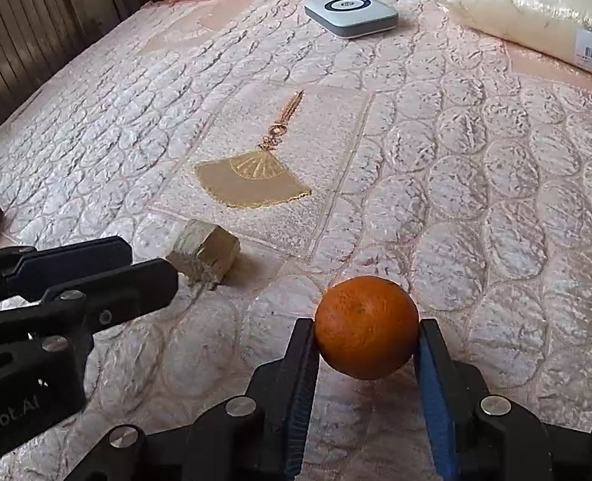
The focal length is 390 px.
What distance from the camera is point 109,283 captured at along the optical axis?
0.12 m

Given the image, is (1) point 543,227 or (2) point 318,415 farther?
(1) point 543,227

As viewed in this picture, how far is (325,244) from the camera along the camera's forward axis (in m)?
0.17

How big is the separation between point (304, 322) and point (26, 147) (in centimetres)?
35.8

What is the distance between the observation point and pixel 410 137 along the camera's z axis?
0.673ft

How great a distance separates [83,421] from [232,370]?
76mm

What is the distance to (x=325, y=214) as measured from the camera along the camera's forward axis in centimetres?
18.4

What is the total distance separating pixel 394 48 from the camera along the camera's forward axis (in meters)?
0.27

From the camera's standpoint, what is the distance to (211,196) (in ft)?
0.68

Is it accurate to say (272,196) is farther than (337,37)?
No

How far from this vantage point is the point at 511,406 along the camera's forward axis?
0.228ft

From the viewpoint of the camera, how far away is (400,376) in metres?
0.13

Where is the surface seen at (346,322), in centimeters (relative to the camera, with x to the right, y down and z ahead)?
(1.4, 2.3, 10.8)

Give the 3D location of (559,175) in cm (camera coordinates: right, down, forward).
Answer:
(13.4, -3.4, 16.8)

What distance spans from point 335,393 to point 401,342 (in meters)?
0.04

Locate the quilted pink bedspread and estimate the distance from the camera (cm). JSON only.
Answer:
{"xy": [580, 226], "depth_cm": 14.6}

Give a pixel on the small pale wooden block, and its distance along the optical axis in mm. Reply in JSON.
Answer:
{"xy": [206, 255], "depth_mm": 157}

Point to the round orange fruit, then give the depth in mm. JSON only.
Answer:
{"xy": [367, 328], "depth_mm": 105}

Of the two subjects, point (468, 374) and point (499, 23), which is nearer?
point (468, 374)

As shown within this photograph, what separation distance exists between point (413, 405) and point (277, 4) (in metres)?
0.42
